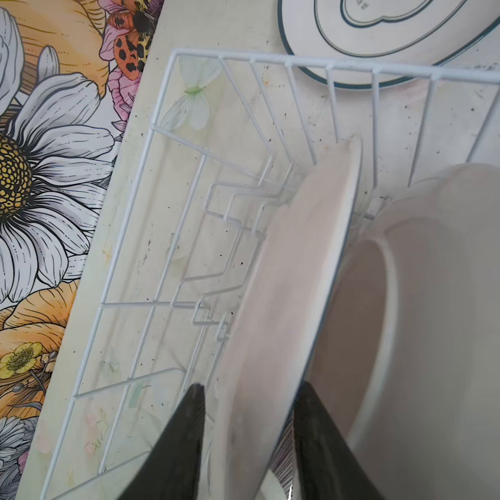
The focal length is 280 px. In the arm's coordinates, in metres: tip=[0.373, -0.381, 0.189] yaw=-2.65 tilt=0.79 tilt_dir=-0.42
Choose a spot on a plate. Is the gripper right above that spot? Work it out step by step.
Plate: at (411, 32)
Going straight down, the gripper lands at: (354, 327)
Offset right in the image: about 0.060 m
Offset up in the image: about 0.222 m
Image right, in the arm's axes = (cos(yaw), sin(yaw)) = (cos(-2.65), sin(-2.65)) = (-0.882, -0.472)
Image up, in the arm's axes = (-sin(yaw), cos(yaw)) = (0.472, -0.882)
Move = offset right * image right + offset up * image up = 0.060 * (-0.882, -0.472) + 0.222 * (0.472, -0.882) = (0.052, -0.224) m
Target = tip + move = (0.373, -0.381) + (0.052, -0.224) = (0.425, -0.605) m
Distance to move = sqrt(0.052^2 + (-0.224)^2) = 0.230 m
Lined up (within 0.02 m)? 0.230 >= 0.02, so no
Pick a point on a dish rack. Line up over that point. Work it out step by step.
Dish rack: at (217, 176)
Going straight down, the gripper lands at: (354, 327)
Offset right in the image: about -0.143 m
Offset up in the image: about 0.151 m
Image right, in the arm's axes = (cos(yaw), sin(yaw)) = (cos(-2.65), sin(-2.65)) = (-0.882, -0.472)
Image up, in the arm's axes = (-sin(yaw), cos(yaw)) = (0.472, -0.882)
Move = offset right * image right + offset up * image up = -0.143 * (-0.882, -0.472) + 0.151 * (0.472, -0.882) = (0.197, -0.066) m
Target = tip + move = (0.373, -0.381) + (0.197, -0.066) = (0.570, -0.447) m
Distance to move = sqrt(0.197^2 + (-0.066)^2) = 0.208 m
Lined up before the move (within 0.02 m)? 0.208 >= 0.02, so no
